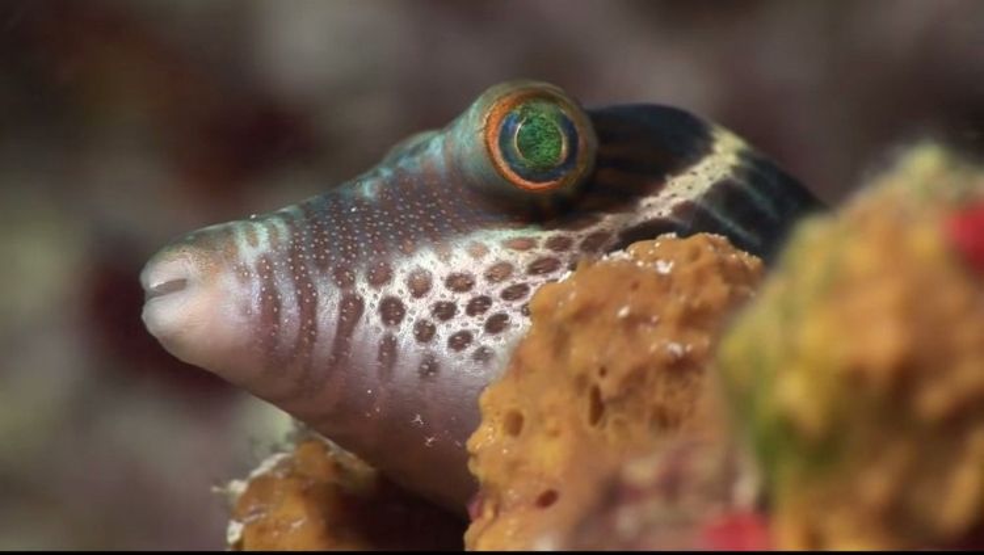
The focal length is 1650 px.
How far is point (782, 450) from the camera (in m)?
0.057
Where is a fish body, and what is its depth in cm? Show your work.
Location: (446, 265)
Edge pixels: (184, 360), (745, 144)
Size in the image = sqrt((745 - 184)^2 + (360 - 144)^2) = 601 px
True size: about 3.2 cm
Distance = focal length * true size / size in the image = 1650 * 3.2 / 601 = 8.8 cm
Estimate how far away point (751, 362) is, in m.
0.058
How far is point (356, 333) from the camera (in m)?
0.086
